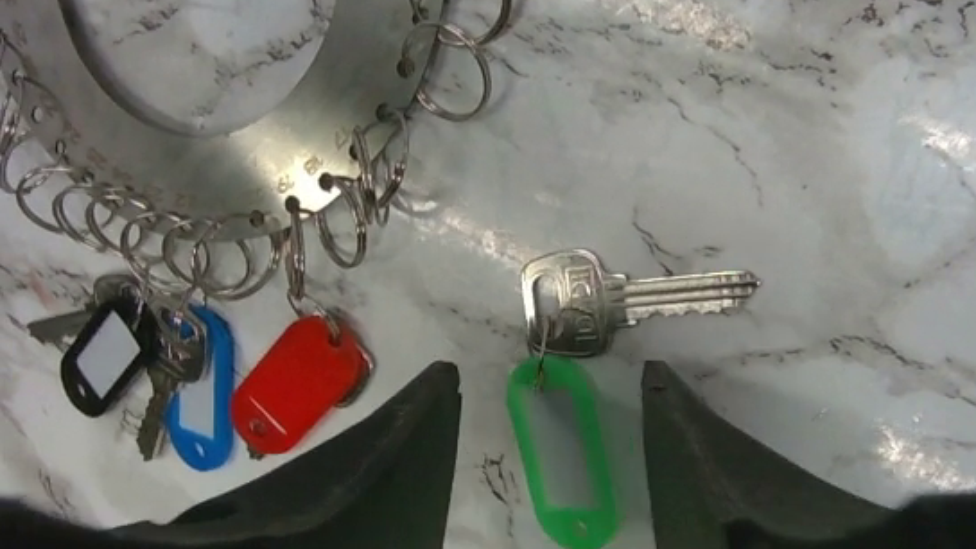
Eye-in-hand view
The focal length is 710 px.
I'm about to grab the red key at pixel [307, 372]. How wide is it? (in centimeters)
2.2 centimeters.
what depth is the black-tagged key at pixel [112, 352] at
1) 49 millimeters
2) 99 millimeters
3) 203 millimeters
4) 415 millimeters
3)
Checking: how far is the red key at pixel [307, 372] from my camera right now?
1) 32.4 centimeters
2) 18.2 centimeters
2)
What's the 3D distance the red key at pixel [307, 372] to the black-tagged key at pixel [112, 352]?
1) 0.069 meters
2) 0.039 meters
1)
